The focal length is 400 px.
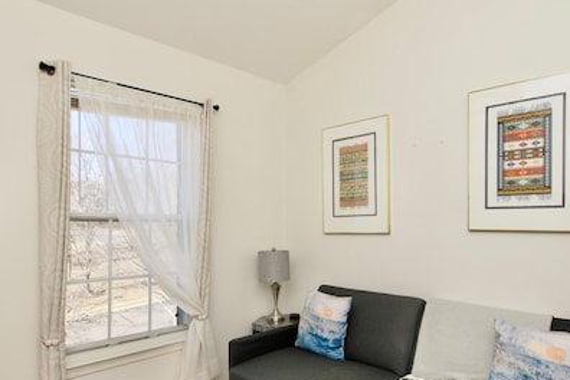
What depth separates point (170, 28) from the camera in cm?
290

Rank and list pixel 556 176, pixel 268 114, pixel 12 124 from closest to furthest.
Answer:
pixel 556 176 → pixel 12 124 → pixel 268 114

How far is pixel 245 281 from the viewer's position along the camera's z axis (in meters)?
3.39

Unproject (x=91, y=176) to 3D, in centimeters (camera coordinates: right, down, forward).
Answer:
(-119, -8, 269)

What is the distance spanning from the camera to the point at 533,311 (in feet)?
6.67

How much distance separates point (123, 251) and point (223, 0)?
1758mm

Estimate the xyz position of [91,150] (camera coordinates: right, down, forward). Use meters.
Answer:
(-1.18, -0.24, 2.69)

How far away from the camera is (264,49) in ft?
10.6

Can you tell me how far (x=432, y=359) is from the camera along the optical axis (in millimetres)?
2251

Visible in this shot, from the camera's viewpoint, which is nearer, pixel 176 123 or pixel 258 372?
pixel 258 372

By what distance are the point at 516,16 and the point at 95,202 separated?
9.07ft

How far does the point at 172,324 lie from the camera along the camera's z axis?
3.02m

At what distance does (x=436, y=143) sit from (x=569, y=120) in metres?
0.77

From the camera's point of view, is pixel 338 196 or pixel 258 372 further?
pixel 338 196

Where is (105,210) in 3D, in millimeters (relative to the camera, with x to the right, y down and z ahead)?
(-1123, 143, 2724)

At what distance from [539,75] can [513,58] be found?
19 cm

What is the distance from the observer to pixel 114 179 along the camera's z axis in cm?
272

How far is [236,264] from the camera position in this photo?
11.0 ft

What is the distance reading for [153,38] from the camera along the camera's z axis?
2971 millimetres

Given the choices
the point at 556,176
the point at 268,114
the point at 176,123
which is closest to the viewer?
the point at 556,176

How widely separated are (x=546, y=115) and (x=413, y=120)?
2.75 ft

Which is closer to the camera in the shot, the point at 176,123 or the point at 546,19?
the point at 546,19

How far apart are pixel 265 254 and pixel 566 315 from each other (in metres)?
2.13
